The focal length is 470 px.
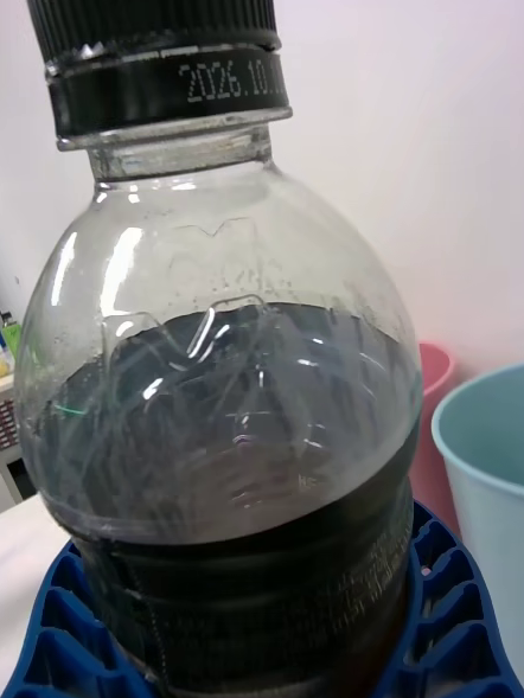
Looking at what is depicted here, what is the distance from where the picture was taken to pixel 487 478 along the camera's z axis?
0.231 m

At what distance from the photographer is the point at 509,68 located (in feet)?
1.016

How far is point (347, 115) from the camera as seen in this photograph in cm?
41.3

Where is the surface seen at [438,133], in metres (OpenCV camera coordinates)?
(0.138, -0.169, 0.362)

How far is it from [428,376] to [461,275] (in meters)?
0.093

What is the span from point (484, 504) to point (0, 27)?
111.8 centimetres

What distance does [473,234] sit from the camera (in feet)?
1.221

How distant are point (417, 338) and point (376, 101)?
216 mm

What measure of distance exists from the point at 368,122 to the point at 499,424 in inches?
10.70

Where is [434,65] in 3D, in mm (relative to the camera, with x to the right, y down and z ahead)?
(129, -211, 343)

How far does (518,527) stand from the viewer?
8.86 inches

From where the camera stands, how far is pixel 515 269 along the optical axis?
35.9 cm

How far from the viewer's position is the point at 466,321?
0.407 m

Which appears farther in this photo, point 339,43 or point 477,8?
point 339,43

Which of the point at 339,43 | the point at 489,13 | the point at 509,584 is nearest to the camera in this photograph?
the point at 509,584

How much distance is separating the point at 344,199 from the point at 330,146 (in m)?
0.051

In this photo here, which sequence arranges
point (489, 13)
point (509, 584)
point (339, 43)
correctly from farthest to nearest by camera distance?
point (339, 43) > point (489, 13) > point (509, 584)

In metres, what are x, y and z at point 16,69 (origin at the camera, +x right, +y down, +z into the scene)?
(-0.482, -0.549, 0.895)

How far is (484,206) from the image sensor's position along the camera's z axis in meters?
0.357

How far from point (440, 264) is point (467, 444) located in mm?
165

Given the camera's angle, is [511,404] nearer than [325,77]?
Yes

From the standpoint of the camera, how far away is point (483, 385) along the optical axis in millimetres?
329

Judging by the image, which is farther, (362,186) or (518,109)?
(362,186)
